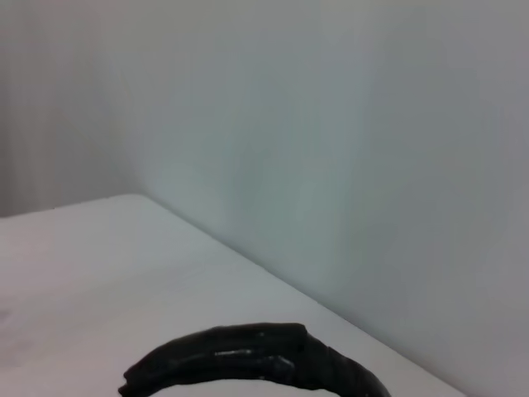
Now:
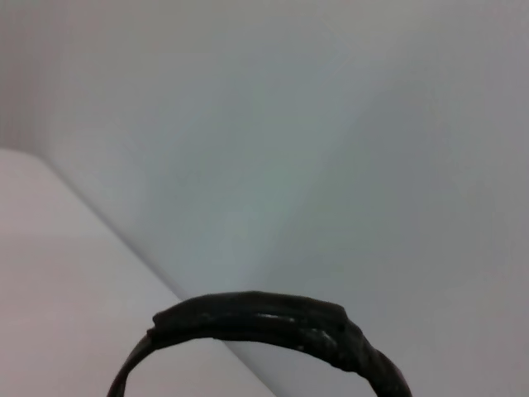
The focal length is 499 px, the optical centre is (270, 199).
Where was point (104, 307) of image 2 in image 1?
[218, 304]
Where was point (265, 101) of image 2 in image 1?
[299, 70]
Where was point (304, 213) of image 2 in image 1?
[368, 168]
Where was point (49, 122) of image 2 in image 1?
[141, 153]
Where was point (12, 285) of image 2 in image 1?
[137, 306]
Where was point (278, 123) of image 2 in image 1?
[317, 88]
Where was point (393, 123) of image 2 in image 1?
[423, 48]
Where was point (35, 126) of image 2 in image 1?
[132, 159]
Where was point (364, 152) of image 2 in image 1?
[404, 88]
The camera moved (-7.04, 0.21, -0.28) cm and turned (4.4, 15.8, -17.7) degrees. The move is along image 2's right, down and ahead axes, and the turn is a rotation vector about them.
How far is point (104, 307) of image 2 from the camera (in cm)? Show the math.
Same point in image 1: (218, 304)
Lens distortion: small
With the camera's turn undone = (218, 304) rotated by (-4.4, -15.8, 17.7) degrees = (31, 309)
Disparity in x = 31 − 104 = -73 px
Pixels from centre = 31 − 270 = -239 px
Depth = (focal length × move right − pixels from centre × move ahead) ÷ disparity = (499 × (-7.04) − (-239) × (-0.28)) ÷ (-73) = (-3512.96 − 66.92) ÷ (-73) = -3579.88 ÷ (-73) = 49.0 cm
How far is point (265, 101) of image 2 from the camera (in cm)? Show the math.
Same point in image 1: (299, 70)
Lens distortion: small
With the camera's turn undone = (299, 70) rotated by (-4.4, -15.8, 17.7) degrees = (195, 102)
Disparity in x = 195 − 265 = -70 px
Pixels from centre = 195 − 270 = -75 px
Depth = (focal length × move right − pixels from centre × move ahead) ÷ disparity = (499 × (-7.04) − (-75) × (-0.28)) ÷ (-70) = (-3512.96 − 21) ÷ (-70) = -3533.96 ÷ (-70) = 50.5 cm
